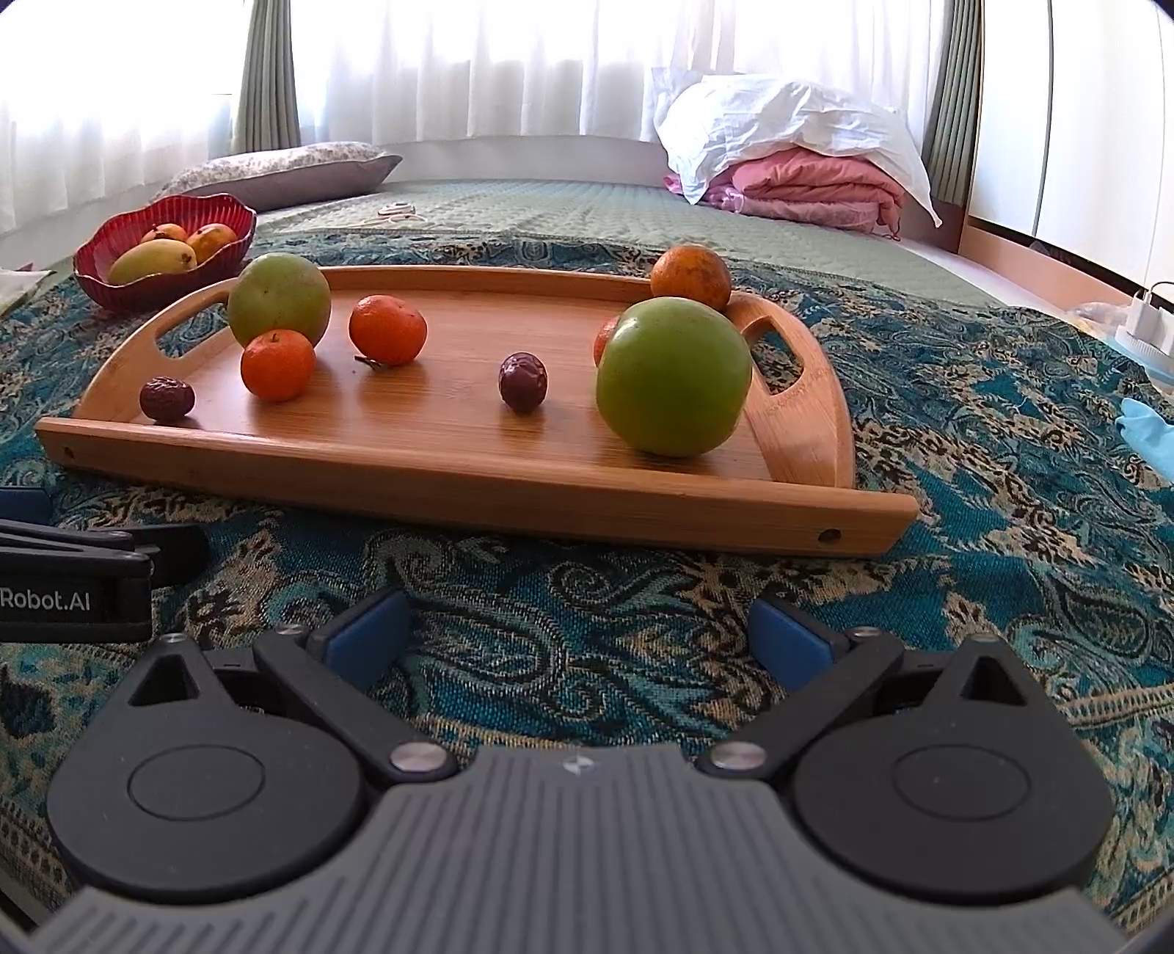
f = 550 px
> Can you tell how far the wooden tray near (456,489) is from the camera (centimetres)? Roughly is fine.
The scene depth at the wooden tray near (456,489) is 16 centimetres.
> I want to know how far the large green fruit near (277,298) is from the camera. Give it in centimetres. Roughly is fine.
From the look of it, the large green fruit near (277,298) is 23 centimetres from the camera.
> To grasp the green apple near (673,376), what opening width is needed (centimetres)? Roughly is fine.
The breadth of the green apple near (673,376) is about 5 centimetres.
> From this vantage point, how far off is the red bowl near (158,283) (centimetres)? Roughly is fine.
The red bowl near (158,283) appears at a camera distance of 38 centimetres.
